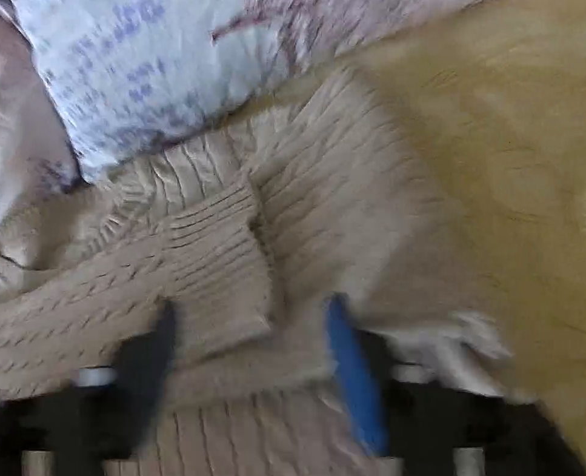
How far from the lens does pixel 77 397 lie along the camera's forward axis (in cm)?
7.1

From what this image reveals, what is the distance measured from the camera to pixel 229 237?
0.189m

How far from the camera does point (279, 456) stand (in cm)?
13.1

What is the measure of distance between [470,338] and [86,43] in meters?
0.270

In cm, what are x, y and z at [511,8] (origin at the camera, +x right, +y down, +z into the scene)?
(16.2, -15.7, 19.6)

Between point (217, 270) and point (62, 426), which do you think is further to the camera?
point (217, 270)

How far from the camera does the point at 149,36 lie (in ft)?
0.634

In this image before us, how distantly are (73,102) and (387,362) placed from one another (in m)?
0.256

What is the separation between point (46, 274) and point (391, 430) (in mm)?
286

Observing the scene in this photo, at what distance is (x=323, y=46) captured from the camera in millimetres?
212

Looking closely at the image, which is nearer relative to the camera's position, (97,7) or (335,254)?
(335,254)

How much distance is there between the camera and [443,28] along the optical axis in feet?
0.695

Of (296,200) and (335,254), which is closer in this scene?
(335,254)

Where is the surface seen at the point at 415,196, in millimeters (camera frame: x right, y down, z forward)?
(53, -17, 154)

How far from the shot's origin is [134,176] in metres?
0.244

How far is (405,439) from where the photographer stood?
0.222 ft

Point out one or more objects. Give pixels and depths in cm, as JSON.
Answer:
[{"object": "ribbed cuff", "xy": [224, 265], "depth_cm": 18.1}]
